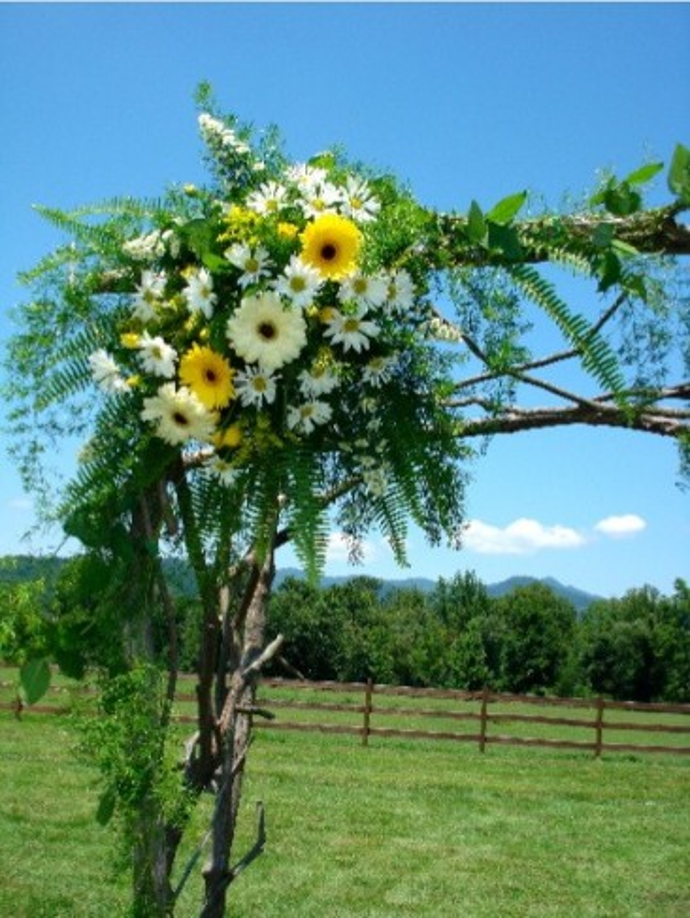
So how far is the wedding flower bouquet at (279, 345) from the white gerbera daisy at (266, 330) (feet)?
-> 0.1 ft
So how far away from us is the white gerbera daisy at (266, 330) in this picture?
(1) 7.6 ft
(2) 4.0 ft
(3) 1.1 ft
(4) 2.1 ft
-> (1) 7.6 ft
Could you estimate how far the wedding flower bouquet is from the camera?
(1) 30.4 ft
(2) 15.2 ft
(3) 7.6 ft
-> (3) 7.6 ft
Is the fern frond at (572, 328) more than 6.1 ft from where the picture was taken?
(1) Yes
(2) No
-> (1) Yes
